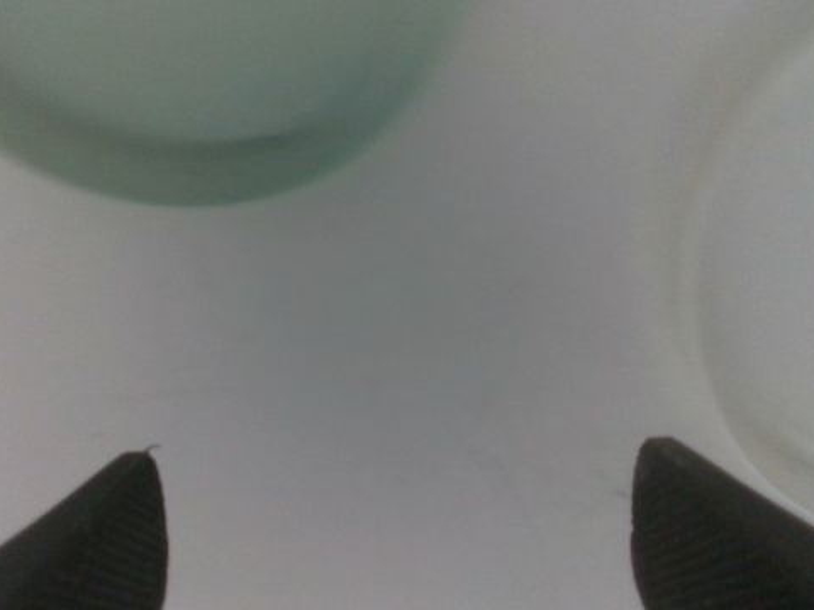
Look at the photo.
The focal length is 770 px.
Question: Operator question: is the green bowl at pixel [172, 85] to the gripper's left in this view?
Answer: yep

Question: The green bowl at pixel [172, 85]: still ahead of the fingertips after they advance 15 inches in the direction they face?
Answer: nope

